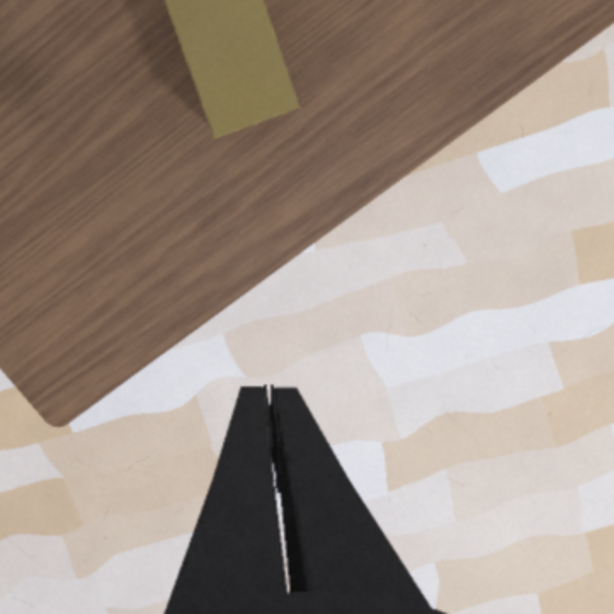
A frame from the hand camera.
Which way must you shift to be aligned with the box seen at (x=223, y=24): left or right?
left
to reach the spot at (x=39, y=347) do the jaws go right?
nope
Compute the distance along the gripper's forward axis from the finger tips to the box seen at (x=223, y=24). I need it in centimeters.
12.0 cm
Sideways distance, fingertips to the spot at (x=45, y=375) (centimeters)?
left by 11.9 cm
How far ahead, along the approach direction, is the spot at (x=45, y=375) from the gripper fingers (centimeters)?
18.7 cm
